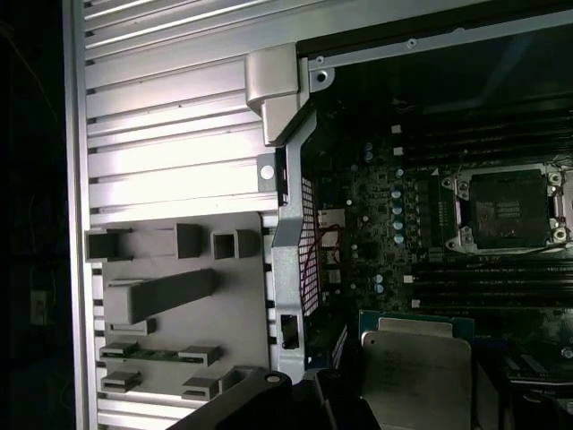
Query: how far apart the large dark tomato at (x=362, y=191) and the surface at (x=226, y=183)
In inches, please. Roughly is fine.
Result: No large dark tomato in view, so I can't say.
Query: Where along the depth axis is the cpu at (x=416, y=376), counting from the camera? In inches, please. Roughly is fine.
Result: 6 inches, roughly.
